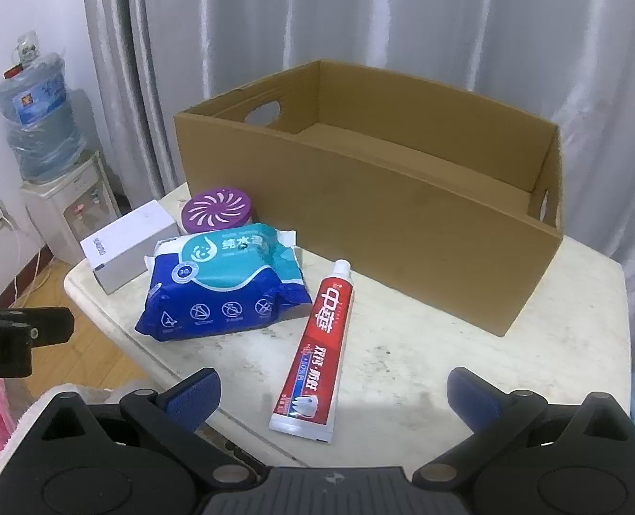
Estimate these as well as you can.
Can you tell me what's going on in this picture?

A robot gripper faces a worn, pale table holding an open cardboard box, a red toothpaste tube, a blue pack of wipes, a small white box and a purple-lidded container, with a grey curtain behind.

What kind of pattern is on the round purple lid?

White swirling, radiating petal shapes

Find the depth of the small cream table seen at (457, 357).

0.264 meters.

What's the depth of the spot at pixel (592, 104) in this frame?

0.396 meters.

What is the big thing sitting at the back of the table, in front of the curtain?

An open cardboard box

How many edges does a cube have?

A cube has 12 edges.

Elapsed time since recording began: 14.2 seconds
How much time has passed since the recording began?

14.2 seconds

